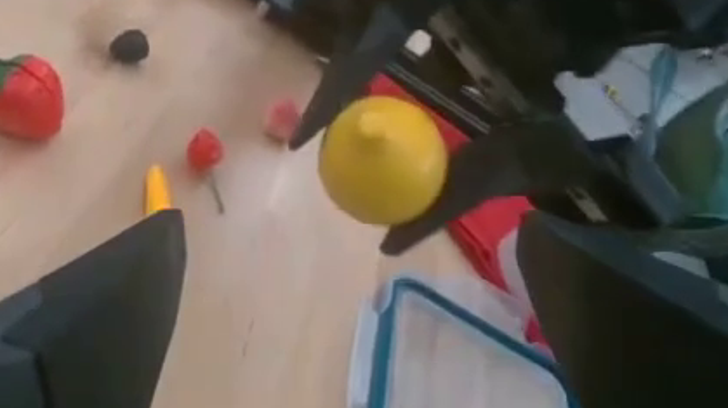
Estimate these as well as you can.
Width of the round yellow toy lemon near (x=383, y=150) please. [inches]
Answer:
1.6in
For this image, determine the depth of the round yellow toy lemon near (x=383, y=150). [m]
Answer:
0.182m
